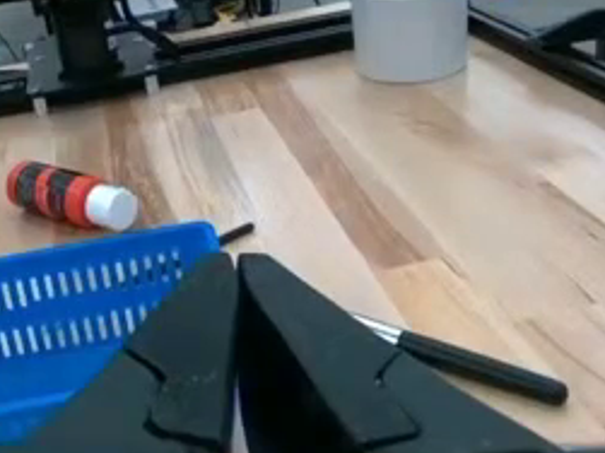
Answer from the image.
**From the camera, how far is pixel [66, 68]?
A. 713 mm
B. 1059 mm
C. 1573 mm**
A

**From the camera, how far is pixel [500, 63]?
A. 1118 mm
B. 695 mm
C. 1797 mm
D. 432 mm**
B

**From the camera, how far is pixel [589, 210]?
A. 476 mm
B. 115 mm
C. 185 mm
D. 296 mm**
A

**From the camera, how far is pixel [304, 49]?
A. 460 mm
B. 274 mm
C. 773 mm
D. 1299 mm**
C

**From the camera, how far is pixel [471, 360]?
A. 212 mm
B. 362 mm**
B

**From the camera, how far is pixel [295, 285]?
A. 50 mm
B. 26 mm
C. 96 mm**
C

